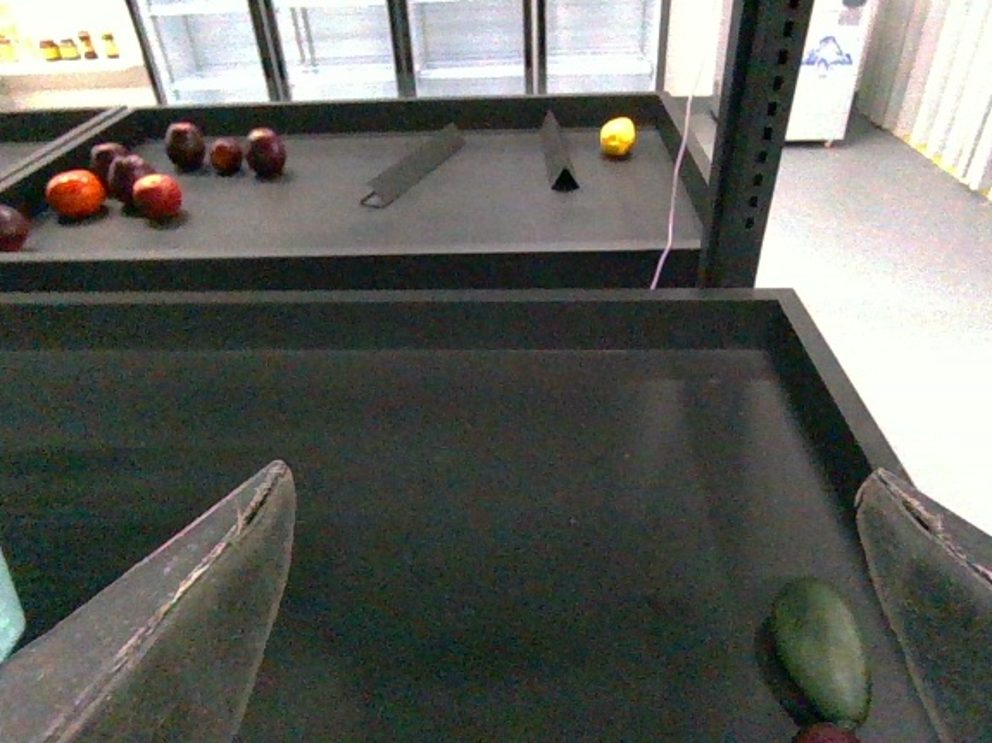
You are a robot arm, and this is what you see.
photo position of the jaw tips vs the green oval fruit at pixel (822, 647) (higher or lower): higher
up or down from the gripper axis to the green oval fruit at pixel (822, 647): down
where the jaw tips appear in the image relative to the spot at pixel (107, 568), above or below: above
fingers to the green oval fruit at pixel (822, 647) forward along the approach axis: 21.3 centimetres
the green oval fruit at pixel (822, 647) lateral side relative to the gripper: right
